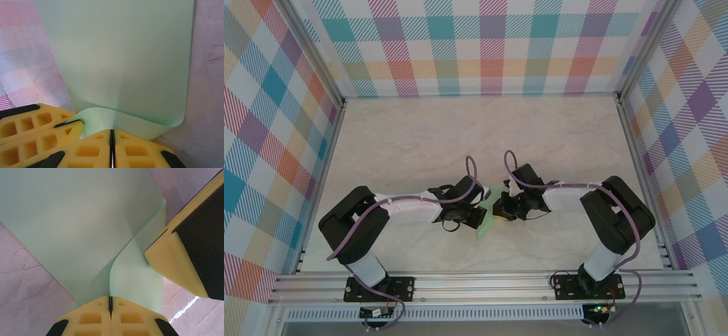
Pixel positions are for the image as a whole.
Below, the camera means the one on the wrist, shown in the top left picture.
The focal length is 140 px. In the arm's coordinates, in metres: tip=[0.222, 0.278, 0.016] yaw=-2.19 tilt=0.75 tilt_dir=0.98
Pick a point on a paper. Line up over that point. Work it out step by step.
Paper: pixel (115, 52)
Spot straight below the gripper: (119, 130)
Error right in the image: about -0.002 m
Error up in the image: about 0.055 m
Image right, in the arm's axes = (cos(yaw), sin(yaw)) = (cos(-2.19), sin(-2.19)) = (-0.580, -0.814)
Image up, in the arm's axes = (-sin(yaw), cos(yaw)) = (0.814, -0.580)
Move = error right * image right + error up * image up = -0.002 * (-0.580, -0.814) + 0.055 * (0.814, -0.580) = (0.046, -0.030) m
New position = tip + move = (0.222, 0.278) + (0.046, -0.030) = (0.268, 0.248) m
Length of the move = sqrt(0.046^2 + (-0.030)^2) = 0.055 m
Lined up before the move (within 0.02 m)? 0.055 >= 0.02, so no
